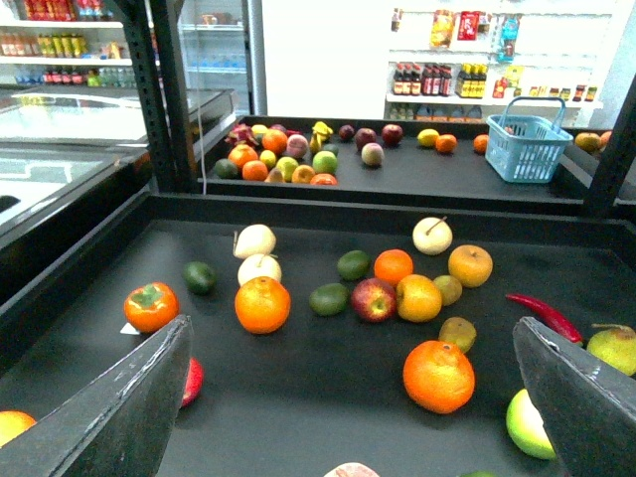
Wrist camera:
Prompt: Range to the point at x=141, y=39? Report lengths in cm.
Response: 85.6 cm

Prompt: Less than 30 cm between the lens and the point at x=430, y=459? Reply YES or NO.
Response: NO

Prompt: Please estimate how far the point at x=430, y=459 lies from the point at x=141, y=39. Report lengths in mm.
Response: 964 mm

